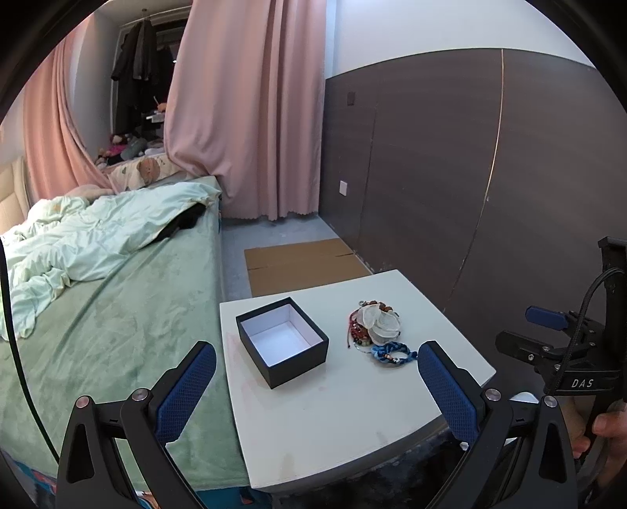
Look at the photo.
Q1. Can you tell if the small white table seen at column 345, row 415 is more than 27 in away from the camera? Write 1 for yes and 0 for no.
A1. 0

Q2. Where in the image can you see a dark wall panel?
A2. column 470, row 176

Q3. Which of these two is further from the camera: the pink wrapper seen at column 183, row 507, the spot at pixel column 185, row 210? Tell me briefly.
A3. The camera can't see the pink wrapper from here.

